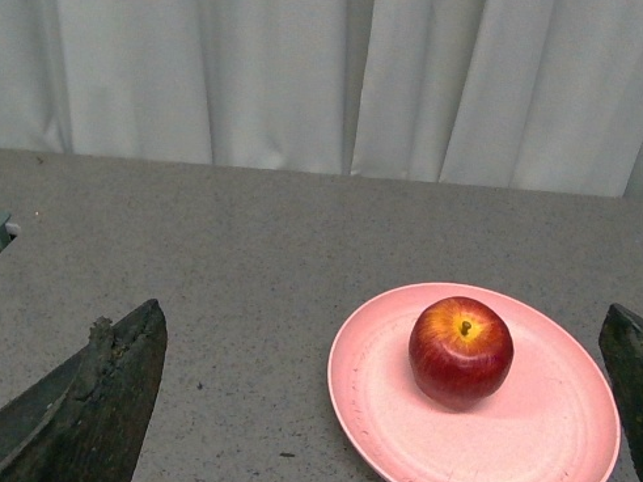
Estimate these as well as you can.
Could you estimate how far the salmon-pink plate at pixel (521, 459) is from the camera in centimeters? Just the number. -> 38.0
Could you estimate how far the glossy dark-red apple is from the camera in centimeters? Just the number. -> 38.8
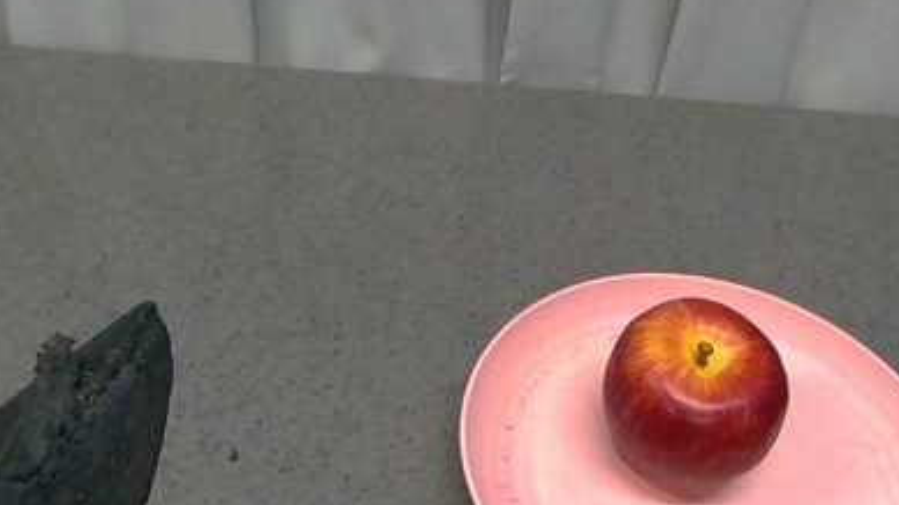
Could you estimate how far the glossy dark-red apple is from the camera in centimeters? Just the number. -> 38.6
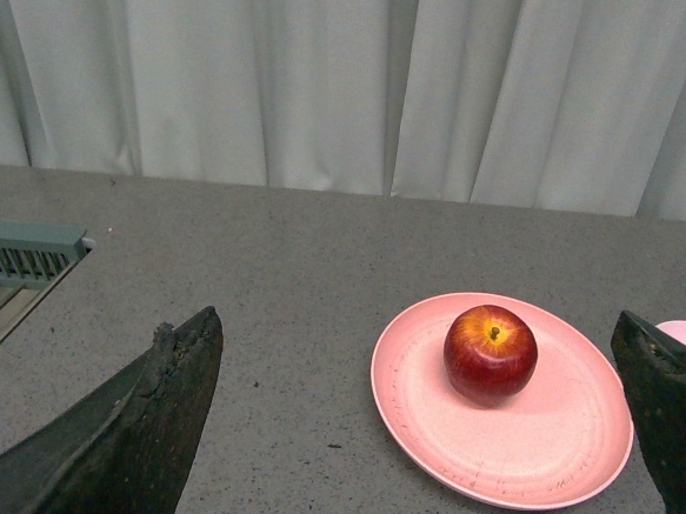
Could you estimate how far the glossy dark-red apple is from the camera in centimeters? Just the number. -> 38.8
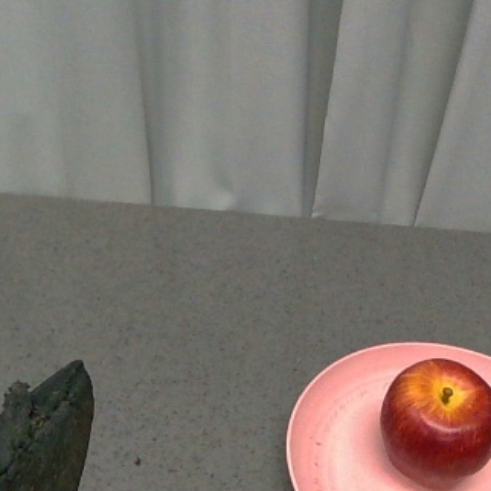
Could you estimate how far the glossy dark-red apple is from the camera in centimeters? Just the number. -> 38.7
